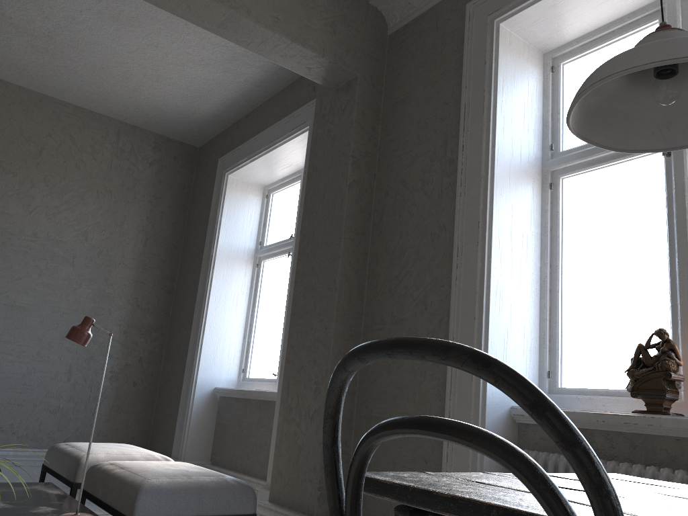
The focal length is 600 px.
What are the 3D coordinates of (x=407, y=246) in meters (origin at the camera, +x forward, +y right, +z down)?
(3.18, 0.20, -0.06)

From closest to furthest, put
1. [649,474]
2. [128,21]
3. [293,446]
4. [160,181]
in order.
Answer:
[649,474] < [293,446] < [128,21] < [160,181]

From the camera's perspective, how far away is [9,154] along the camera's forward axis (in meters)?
5.06

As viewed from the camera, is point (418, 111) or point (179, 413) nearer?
point (418, 111)

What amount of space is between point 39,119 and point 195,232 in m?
1.64

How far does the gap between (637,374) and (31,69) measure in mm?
5036

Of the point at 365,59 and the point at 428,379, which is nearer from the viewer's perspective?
the point at 428,379

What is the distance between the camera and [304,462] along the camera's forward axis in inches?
123

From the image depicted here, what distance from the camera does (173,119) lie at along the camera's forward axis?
557cm

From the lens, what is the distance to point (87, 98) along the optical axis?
17.4 ft

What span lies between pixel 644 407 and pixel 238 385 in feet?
11.7

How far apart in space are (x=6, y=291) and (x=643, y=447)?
15.9 ft

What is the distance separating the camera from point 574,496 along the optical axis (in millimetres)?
983

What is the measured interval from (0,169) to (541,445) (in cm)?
482

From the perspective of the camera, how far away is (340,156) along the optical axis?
3529mm

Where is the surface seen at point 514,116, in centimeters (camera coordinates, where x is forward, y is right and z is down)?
(296, 72, -70)

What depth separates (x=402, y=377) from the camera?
2.98 m

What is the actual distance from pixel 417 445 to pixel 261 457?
6.13 ft

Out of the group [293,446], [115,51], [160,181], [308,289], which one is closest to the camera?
[293,446]

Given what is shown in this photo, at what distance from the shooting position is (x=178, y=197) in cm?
595

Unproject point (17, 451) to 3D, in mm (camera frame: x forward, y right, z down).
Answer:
(4770, -2821, 1548)

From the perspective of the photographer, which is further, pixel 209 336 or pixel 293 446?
pixel 209 336

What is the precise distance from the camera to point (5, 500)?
8.89 feet
